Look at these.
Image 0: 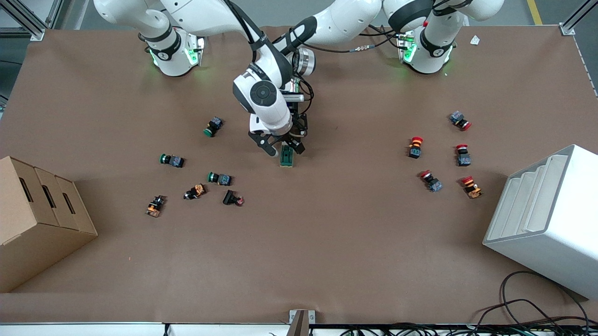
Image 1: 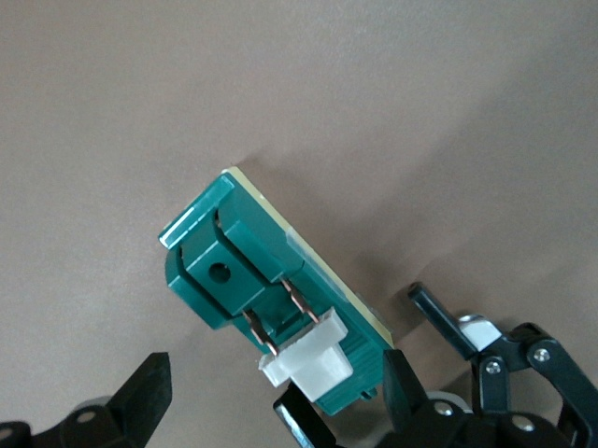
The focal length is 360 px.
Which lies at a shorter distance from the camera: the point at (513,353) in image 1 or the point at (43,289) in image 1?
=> The point at (513,353) in image 1.
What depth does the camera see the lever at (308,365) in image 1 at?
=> ~145 millimeters.
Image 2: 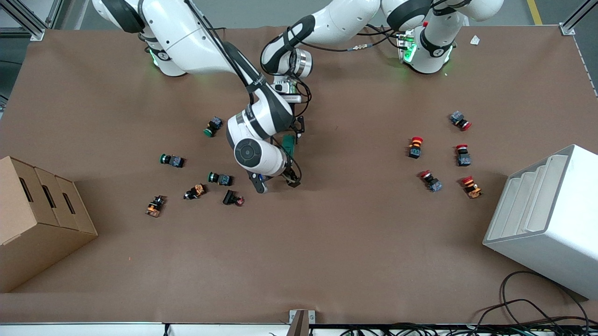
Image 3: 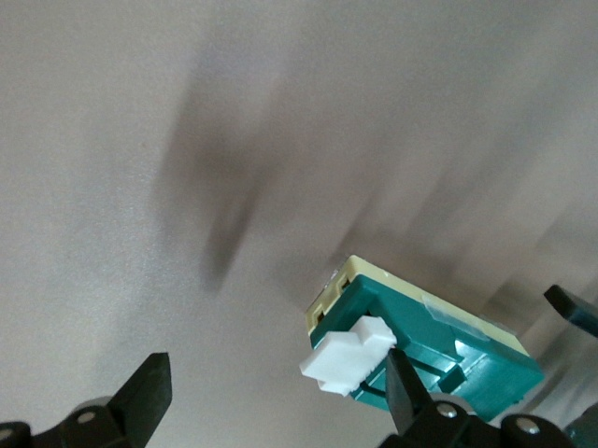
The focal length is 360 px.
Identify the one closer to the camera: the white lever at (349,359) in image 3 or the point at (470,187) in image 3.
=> The white lever at (349,359) in image 3.
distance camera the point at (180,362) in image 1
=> ~202 millimeters.
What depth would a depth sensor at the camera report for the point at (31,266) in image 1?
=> ~194 millimeters.
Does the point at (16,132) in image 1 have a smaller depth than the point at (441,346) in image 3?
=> No.
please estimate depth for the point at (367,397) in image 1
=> ~170 millimeters.
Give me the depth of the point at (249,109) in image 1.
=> ~167 millimeters.
